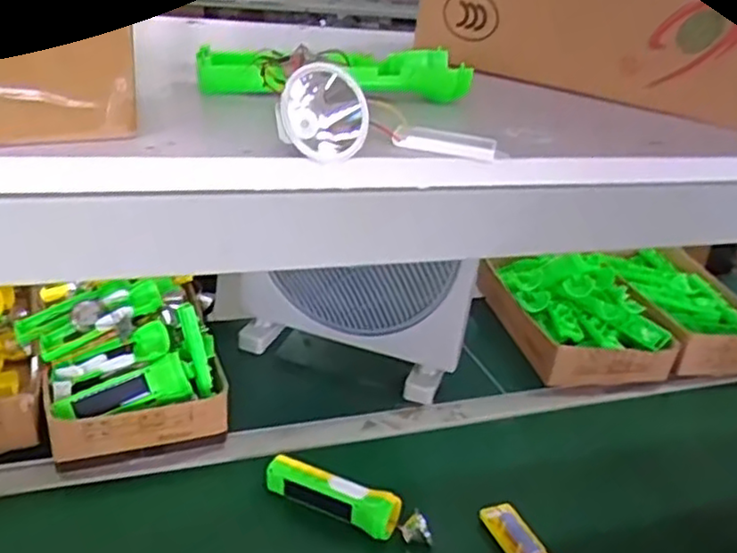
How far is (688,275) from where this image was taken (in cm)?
141.8

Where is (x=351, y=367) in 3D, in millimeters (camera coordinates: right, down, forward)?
(-27, 145, 1110)

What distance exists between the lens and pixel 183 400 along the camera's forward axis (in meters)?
0.89

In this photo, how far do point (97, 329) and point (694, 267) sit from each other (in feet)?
3.57

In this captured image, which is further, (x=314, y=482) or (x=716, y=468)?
(x=716, y=468)

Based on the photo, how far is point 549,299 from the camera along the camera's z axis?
4.074 ft

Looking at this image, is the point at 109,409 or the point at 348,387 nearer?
the point at 109,409

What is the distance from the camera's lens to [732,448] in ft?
4.31

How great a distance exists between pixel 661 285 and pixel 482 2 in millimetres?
1001

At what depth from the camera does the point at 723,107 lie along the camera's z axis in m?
0.53

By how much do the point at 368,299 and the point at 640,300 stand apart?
52.5 cm

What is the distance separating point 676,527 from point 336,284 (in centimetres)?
62.2

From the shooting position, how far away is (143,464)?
2.822ft

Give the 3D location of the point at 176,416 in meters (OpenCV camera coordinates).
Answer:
(-0.235, 0.171, 0.852)

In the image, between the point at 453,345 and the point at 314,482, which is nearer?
the point at 314,482

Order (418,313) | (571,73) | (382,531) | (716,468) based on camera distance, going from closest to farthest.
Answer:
1. (571,73)
2. (382,531)
3. (418,313)
4. (716,468)

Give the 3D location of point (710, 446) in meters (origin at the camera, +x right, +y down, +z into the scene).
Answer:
(0.622, 0.309, 1.268)

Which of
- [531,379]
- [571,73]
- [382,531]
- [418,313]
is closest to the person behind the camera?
[571,73]

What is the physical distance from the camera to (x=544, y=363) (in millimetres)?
1149

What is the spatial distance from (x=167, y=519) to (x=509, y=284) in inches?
27.50

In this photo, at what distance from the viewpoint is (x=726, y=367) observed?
1.24 m

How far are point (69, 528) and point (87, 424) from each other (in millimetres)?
149

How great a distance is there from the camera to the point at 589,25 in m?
0.52
